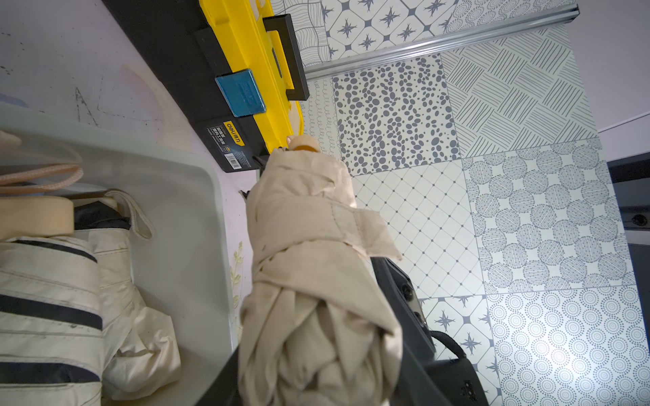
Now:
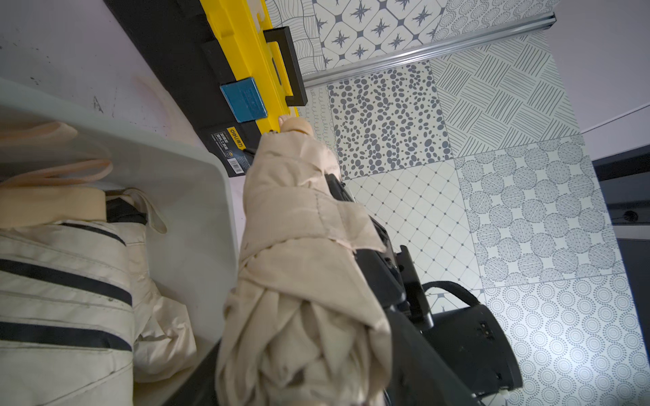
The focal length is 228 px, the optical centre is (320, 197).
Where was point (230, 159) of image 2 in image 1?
[227, 154]
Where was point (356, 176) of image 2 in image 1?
[359, 173]
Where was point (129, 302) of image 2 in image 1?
[97, 326]
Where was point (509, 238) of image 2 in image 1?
[515, 244]
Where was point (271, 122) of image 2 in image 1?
[269, 118]
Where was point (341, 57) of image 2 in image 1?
[347, 48]
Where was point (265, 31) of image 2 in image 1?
[265, 19]
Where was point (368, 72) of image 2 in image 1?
[375, 64]
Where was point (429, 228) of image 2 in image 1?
[433, 230]
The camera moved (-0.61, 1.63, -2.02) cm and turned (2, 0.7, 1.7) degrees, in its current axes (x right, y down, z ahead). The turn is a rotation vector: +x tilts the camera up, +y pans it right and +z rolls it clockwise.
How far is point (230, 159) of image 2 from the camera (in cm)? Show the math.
Match in image 1: (227, 154)
Lens distortion: small
Corrected for the turn = (227, 154) rotated by (-2, -0.7, -1.7) degrees = (223, 165)
Shift in x = 223 − 230 = -7 px, too small to triangulate
Depth ≈ 49.3 cm
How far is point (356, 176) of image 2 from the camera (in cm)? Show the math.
Match in image 1: (359, 173)
Lens distortion: small
Corrected for the turn = (359, 173) rotated by (-2, -0.7, -1.7) degrees = (355, 180)
Shift in y = 180 − 176 = 4 px, too small to triangulate
Depth ≈ 73.6 cm
